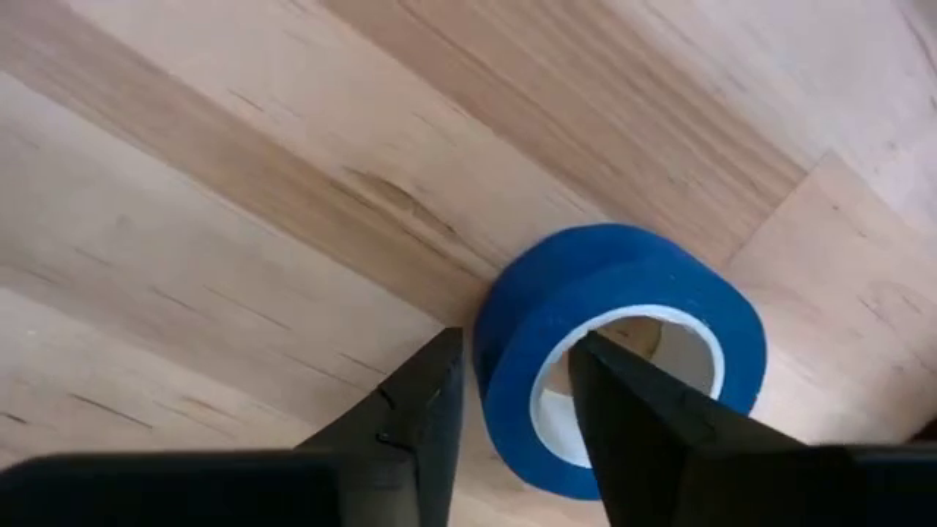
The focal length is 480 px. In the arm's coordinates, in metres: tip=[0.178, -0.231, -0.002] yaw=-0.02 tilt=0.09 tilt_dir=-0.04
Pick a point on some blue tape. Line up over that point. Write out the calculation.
Blue tape: pixel (587, 278)
Going straight down, the gripper lands at: (521, 345)
Gap right in the picture ≈ 0.010 m
Gap up in the picture ≈ 0.022 m
Picture right, in the arm's axes = (cos(yaw), sin(yaw)) = (cos(-0.02), sin(-0.02)) = (1.000, -0.020)
Picture up, in the arm's axes = (-sin(yaw), cos(yaw)) = (0.020, 1.000)
Move = gap right × picture right + gap up × picture up = 0.010 × (1.000, -0.020) + 0.022 × (0.020, 1.000) = (0.010, 0.022) m
Goal = tip + move = (0.178, -0.231) + (0.010, 0.022) = (0.188, -0.209) m
Distance to move = √(0.010² + 0.022²) = 0.024 m
Already lined up (within 0.02 m)? 0.024 ≥ 0.02, so no
